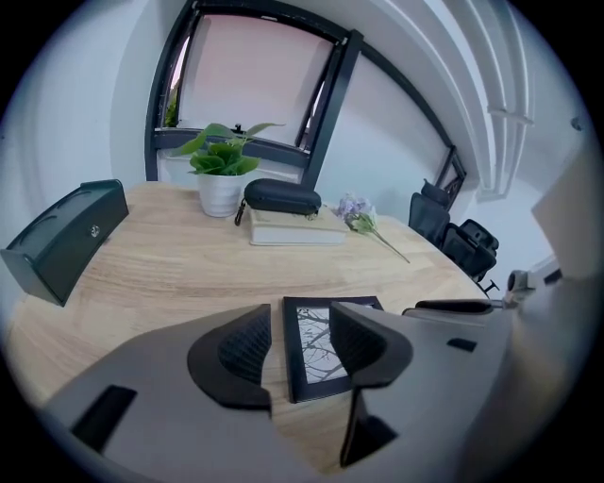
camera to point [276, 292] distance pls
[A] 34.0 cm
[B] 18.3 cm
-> B
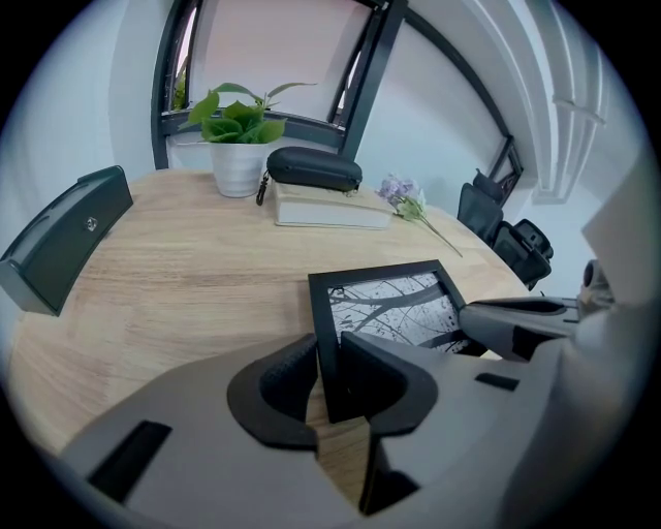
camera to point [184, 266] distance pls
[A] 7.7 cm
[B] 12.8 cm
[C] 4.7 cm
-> B
